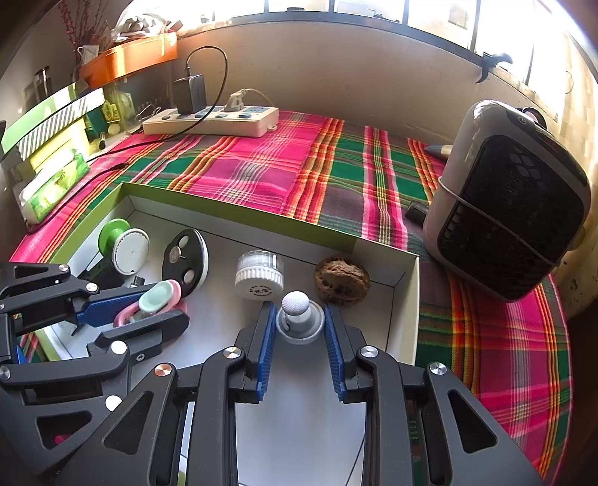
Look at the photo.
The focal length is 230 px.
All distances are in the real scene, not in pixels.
### How far are the point at (261, 345) and the point at (217, 382) from each other?
Around 25 mm, point to point.

### Could you work out the distance between the point at (391, 188) and the point at (252, 273)?
I'd say 181 mm.

### distance from camera to the point at (391, 188)?
Maybe 223 mm.

### What depth would a depth sensor at the camera report for the point at (252, 273)?
The depth is 114 mm.

### What's the distance from my viewpoint to the point at (261, 345)?
84 mm.

### distance from camera to the point at (304, 212)?
About 187 mm.

### At what distance from the camera does the point at (217, 382) appear?
Its depth is about 62 mm.

